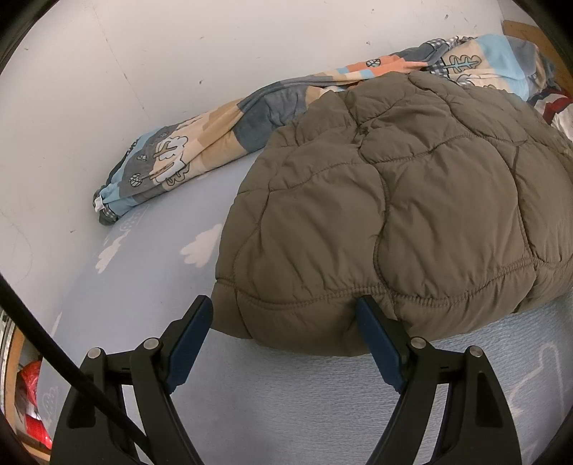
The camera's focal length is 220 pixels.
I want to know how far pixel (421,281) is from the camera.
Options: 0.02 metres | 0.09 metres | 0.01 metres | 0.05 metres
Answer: 0.09 metres
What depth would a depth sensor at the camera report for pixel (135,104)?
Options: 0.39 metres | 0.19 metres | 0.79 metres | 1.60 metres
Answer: 0.79 metres
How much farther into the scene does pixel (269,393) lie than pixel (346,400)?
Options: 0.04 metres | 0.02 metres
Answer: 0.02 metres
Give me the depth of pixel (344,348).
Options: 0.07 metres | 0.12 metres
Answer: 0.12 metres
